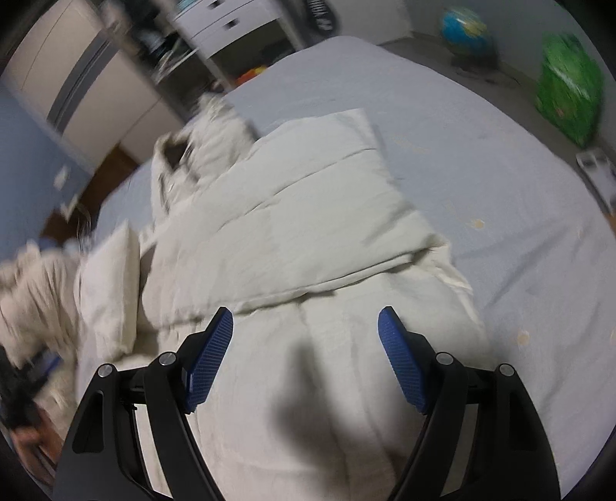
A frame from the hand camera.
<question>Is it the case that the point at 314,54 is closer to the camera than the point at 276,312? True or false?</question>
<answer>false</answer>
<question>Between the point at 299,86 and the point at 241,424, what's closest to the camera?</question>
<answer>the point at 241,424</answer>
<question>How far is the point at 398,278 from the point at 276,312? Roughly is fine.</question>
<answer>~10cm</answer>
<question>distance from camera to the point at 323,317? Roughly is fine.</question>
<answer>~17cm</answer>
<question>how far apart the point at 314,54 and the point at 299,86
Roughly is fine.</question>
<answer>~27cm</answer>
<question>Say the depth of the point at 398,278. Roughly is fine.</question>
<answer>~15cm</answer>
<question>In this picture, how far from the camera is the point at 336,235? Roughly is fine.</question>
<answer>~17cm</answer>
